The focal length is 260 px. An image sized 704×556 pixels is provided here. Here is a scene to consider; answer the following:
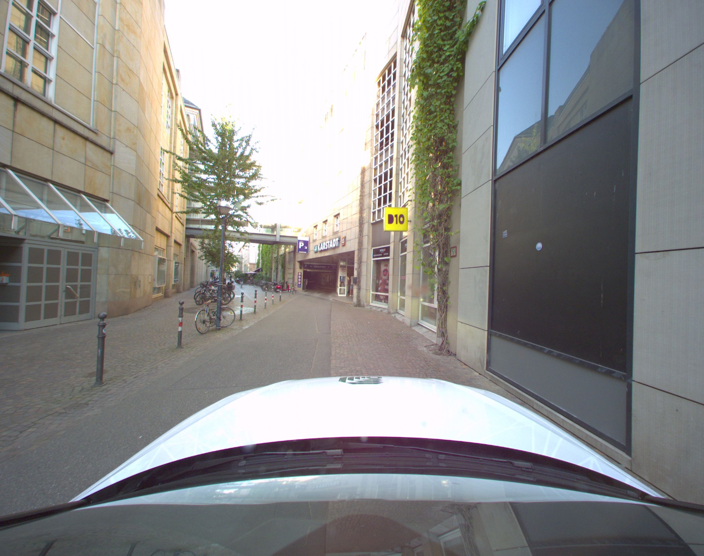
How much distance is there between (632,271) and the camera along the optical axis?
2134mm

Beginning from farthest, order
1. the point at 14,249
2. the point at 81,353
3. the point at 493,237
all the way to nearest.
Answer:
the point at 14,249 → the point at 81,353 → the point at 493,237

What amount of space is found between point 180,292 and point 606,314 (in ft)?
82.5

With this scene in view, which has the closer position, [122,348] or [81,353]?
[81,353]

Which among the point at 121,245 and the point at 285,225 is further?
the point at 285,225

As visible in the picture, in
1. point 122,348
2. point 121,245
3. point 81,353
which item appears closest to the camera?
point 81,353

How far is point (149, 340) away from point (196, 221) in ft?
65.1

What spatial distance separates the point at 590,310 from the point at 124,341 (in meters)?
8.62

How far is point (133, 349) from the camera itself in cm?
564

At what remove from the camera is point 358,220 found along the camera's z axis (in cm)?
1539

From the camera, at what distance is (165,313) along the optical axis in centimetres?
1037

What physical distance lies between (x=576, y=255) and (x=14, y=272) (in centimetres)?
1167

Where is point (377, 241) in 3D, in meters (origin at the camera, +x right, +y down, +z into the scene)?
(1.12, -1.84, 14.00)

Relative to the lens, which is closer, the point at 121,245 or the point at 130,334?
the point at 130,334

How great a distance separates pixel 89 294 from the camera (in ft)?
27.6

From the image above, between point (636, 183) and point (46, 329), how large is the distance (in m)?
11.7

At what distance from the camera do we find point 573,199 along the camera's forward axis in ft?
8.97

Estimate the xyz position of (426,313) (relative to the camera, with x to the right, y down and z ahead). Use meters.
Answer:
(2.32, 1.22, 8.82)

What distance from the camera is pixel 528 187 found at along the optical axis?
3.42m

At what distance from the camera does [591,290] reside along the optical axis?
251cm

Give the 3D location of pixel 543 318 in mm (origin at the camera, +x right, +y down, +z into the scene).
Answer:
(2184, 487, 3081)

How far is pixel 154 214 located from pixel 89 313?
5.76 meters

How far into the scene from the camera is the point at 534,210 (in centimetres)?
328
